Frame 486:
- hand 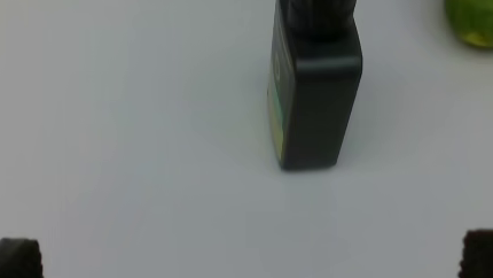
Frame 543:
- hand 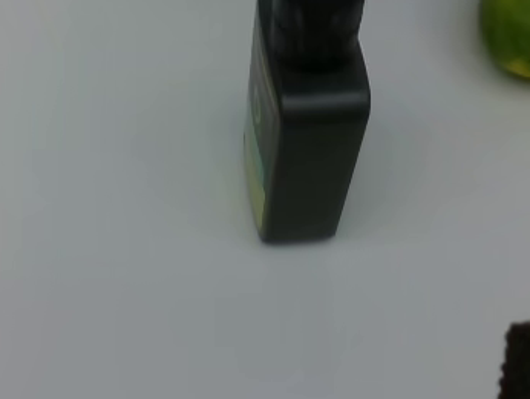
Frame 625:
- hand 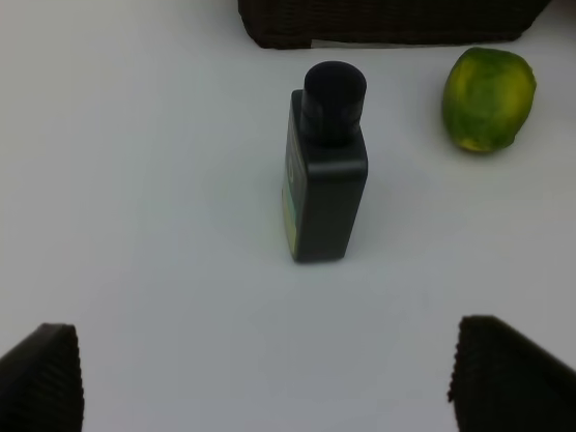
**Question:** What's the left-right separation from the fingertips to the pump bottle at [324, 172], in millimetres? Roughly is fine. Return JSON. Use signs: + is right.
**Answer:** {"right_mm": 38}

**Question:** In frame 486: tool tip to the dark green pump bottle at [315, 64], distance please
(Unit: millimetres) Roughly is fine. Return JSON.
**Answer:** {"answer_mm": 217}

